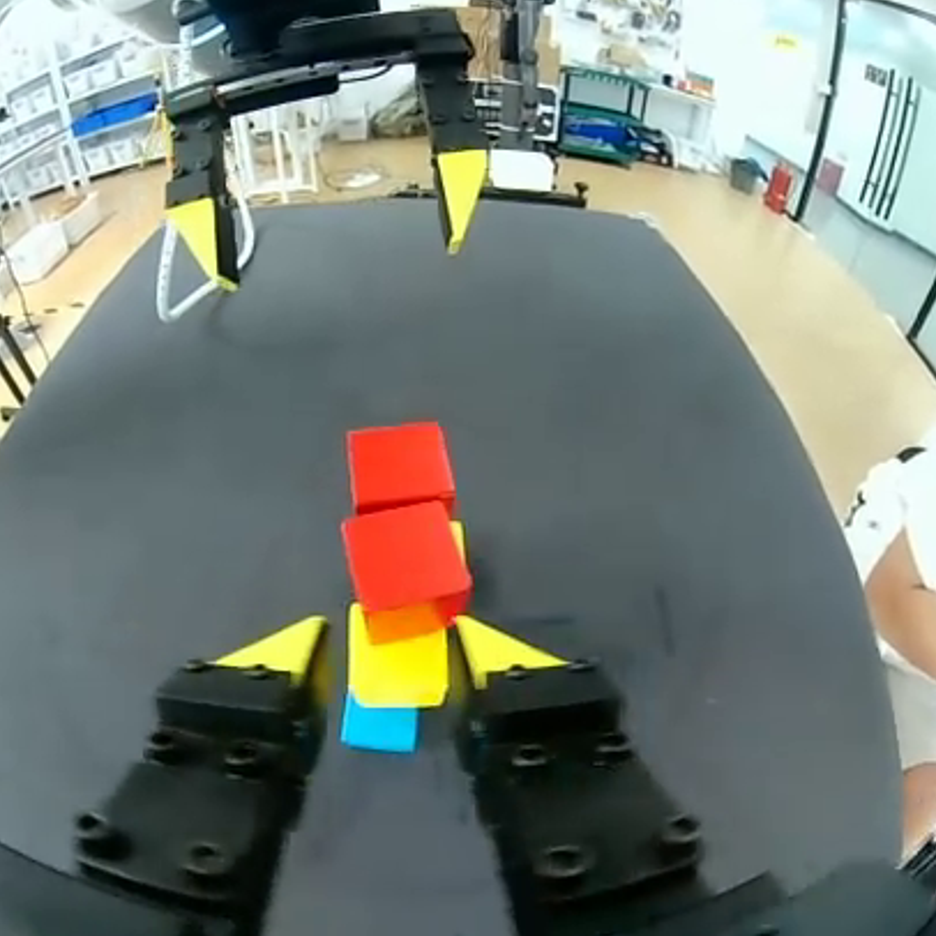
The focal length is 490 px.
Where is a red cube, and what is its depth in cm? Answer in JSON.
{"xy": [399, 464], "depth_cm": 15.1}
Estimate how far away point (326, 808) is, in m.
0.17
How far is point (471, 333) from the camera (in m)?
0.39
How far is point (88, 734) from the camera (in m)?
0.18
